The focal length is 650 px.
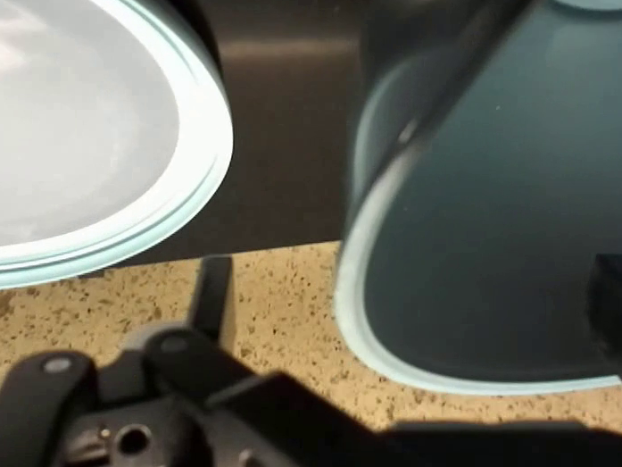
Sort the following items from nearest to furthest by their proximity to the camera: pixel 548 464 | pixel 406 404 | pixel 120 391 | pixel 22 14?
pixel 548 464 → pixel 120 391 → pixel 22 14 → pixel 406 404

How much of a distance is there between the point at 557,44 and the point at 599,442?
0.579 ft

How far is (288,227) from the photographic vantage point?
0.38 meters

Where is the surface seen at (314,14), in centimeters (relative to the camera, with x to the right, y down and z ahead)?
(0.1, -8.0, 23.9)

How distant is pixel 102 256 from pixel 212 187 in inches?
3.34

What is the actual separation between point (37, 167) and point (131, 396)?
0.20 meters

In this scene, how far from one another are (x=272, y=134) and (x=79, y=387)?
20.9cm

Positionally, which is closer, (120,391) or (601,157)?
(120,391)

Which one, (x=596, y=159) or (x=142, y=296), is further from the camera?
(x=142, y=296)

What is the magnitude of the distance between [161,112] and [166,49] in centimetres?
4.1

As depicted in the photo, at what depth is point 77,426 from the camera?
0.10 metres

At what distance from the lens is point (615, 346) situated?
15.0cm

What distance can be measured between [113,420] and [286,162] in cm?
22.2

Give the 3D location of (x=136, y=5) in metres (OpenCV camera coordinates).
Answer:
(-0.054, -0.070, 0.199)

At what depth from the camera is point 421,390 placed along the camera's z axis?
1.354 feet

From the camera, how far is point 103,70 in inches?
9.18

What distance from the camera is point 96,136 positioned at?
268mm

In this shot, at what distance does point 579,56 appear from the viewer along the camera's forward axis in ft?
0.77

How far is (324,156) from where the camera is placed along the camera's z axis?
0.32 m

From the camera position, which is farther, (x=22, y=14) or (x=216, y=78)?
(x=216, y=78)

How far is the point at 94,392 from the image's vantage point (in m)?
0.11

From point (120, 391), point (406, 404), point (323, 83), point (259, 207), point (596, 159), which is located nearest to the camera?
point (120, 391)

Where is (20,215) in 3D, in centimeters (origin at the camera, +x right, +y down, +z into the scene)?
(-13.8, -0.9, 30.6)
